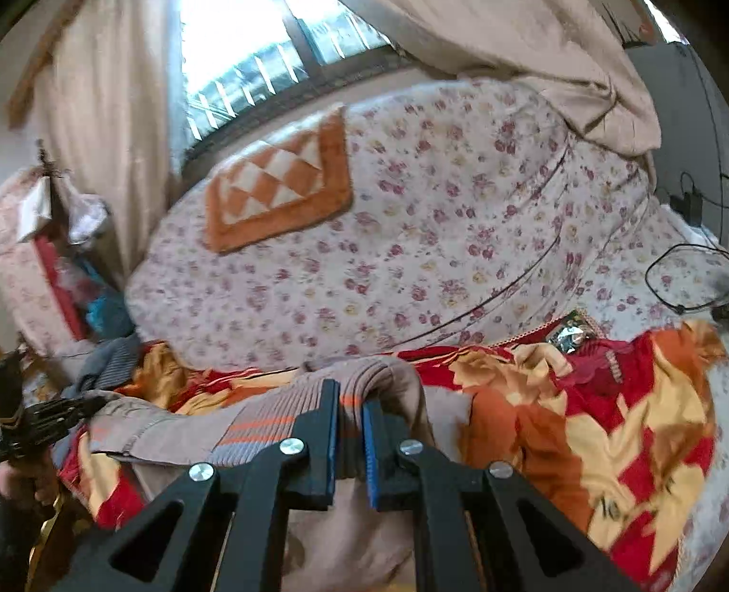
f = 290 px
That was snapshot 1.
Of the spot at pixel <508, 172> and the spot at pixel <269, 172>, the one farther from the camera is the spot at pixel <269, 172>.
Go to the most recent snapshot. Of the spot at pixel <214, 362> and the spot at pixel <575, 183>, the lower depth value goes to the spot at pixel <575, 183>.
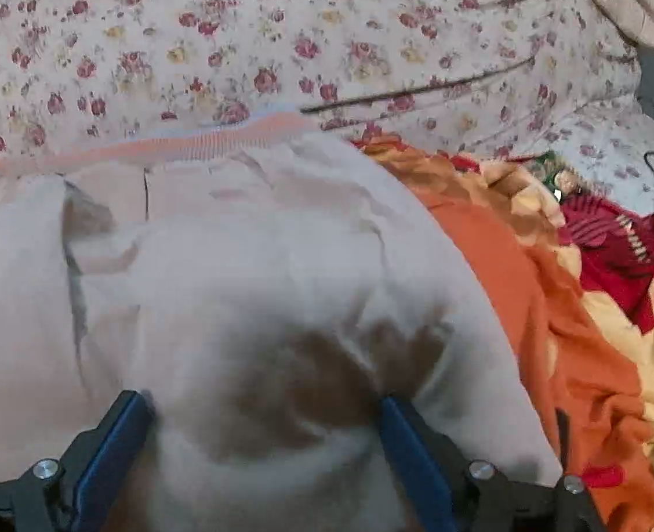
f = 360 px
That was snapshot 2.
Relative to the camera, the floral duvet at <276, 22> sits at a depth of 12.9 inches.
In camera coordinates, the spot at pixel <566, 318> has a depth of 7.1 inches.
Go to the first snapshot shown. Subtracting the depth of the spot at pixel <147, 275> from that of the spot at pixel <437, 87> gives -11.3 inches.
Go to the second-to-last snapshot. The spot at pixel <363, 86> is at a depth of 29.7 inches.
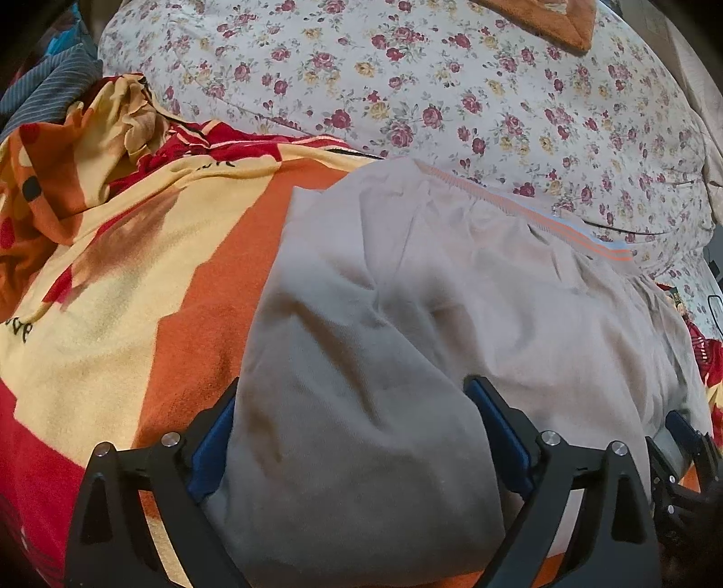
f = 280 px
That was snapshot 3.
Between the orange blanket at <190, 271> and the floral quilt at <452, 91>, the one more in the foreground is the orange blanket.
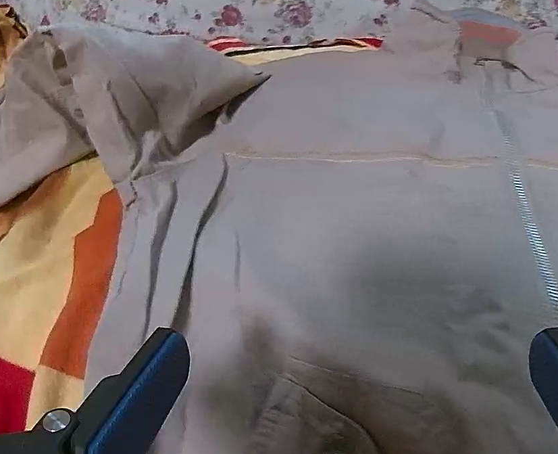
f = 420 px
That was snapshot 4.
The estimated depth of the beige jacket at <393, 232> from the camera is 7.9 inches.
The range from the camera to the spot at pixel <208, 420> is 6.0 inches.
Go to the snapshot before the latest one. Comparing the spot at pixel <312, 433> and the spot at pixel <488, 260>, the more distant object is the spot at pixel <488, 260>.
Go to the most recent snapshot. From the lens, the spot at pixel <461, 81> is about 11.8 inches away.
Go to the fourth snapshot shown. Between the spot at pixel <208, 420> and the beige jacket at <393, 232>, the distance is 4.9 inches.
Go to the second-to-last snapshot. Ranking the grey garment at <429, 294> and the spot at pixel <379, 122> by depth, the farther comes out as the spot at pixel <379, 122>.
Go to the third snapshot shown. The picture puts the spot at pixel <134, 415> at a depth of 3.2 inches.
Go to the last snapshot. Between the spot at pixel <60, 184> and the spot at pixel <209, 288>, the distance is 6.5 inches.
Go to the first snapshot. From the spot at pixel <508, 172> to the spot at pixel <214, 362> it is 32.6 inches.
